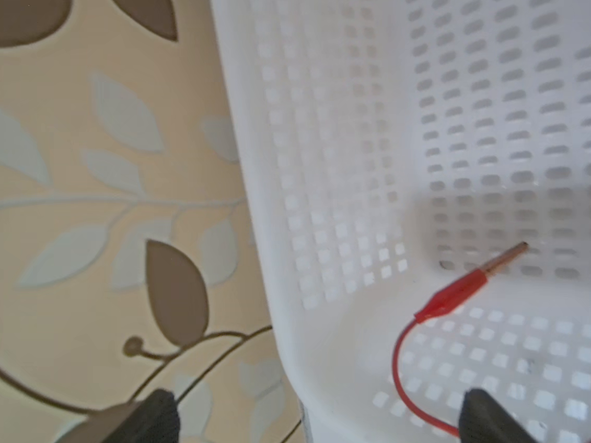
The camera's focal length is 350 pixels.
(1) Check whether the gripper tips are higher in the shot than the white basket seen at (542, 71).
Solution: no
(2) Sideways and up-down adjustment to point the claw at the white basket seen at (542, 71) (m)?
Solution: right 0.108, then up 0.069
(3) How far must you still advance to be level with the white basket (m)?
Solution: 0.115
